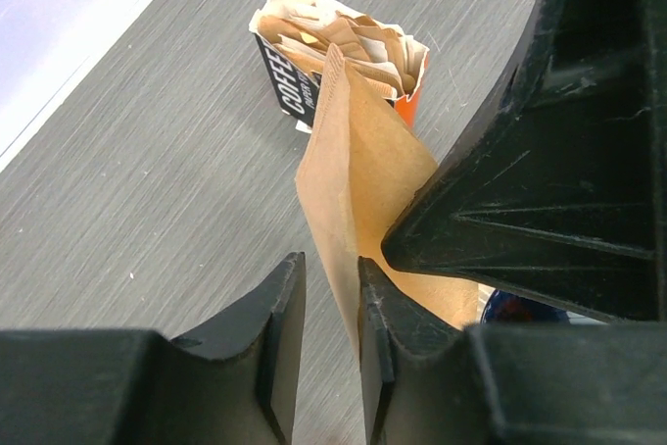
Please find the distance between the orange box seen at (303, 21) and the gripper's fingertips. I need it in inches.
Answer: 9.7 in
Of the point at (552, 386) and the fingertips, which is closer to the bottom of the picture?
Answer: the point at (552, 386)
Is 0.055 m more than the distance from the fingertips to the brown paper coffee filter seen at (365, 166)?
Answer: yes
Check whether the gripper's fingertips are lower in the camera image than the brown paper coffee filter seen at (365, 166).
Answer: yes
